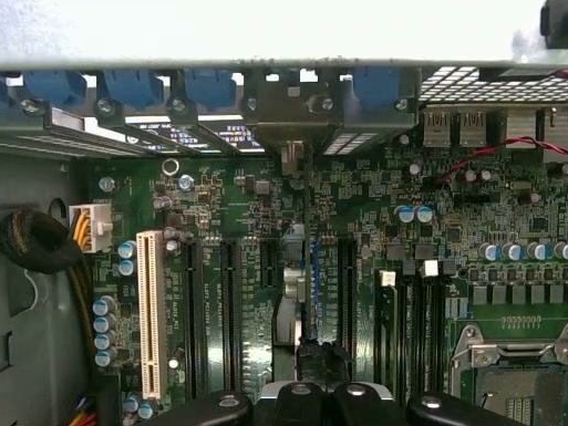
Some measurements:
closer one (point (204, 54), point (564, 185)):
point (204, 54)
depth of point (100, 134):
15.2 centimeters
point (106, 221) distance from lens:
22.5 centimeters
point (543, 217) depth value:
22.8 centimeters
